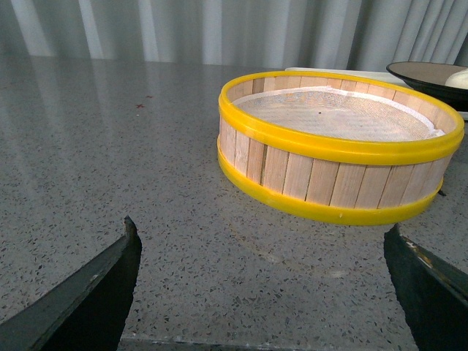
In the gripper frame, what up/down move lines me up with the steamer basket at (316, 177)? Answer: Go 1.3 inches down.
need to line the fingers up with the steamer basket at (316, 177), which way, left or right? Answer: The answer is right.
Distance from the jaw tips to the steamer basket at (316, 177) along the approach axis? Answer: Around 4.0 inches to go.
